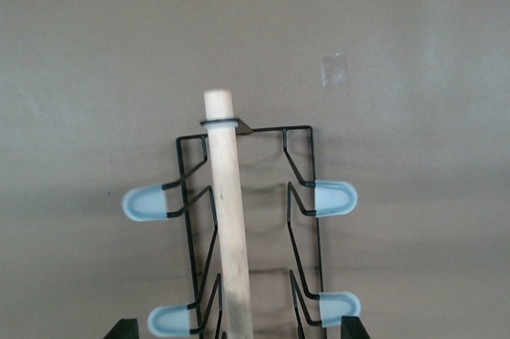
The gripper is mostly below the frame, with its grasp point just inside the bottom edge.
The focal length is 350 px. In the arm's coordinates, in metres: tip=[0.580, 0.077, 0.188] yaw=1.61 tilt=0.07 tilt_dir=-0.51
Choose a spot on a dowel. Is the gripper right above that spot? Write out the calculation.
Dowel: pixel (217, 99)
Going straight down, the gripper lands at: (244, 306)
Gap right in the picture ≈ -0.011 m
Gap up in the picture ≈ 0.106 m
Picture right, in the arm's axes = (cos(yaw), sin(yaw)) = (cos(1.61), sin(1.61)) = (-0.039, 0.999)
Picture up, in the arm's axes = (-sin(yaw), cos(yaw)) = (-0.999, -0.039)
Move = gap right × picture right + gap up × picture up = -0.011 × (-0.039, 0.999) + 0.106 × (-0.999, -0.039) = (-0.105, -0.015) m
Goal = tip + move = (0.580, 0.077) + (-0.105, -0.015) = (0.475, 0.062) m
Distance to move = √((-0.105)² + (-0.015)²) = 0.106 m
Lined up (within 0.02 m)? 0.106 ≥ 0.02, so no
